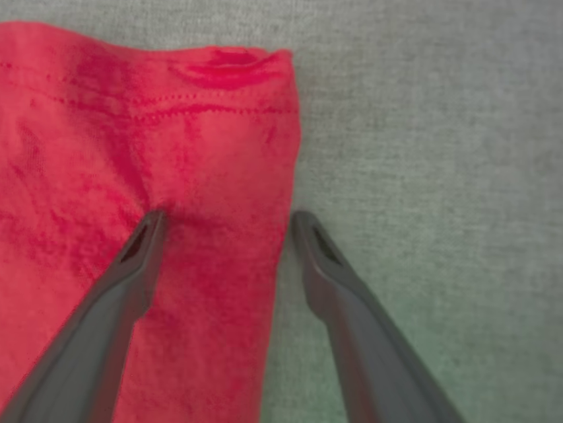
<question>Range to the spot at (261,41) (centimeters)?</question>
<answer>11.1 centimeters, roughly.</answer>
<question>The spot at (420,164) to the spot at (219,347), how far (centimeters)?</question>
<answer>About 9.3 centimeters apart.</answer>
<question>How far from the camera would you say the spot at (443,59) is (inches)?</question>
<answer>About 4.4 inches from the camera.</answer>
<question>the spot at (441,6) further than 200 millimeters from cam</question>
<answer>no</answer>
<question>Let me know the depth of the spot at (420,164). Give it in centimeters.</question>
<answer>Looks like 11.6 centimeters.</answer>
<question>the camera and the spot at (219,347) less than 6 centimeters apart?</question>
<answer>no</answer>
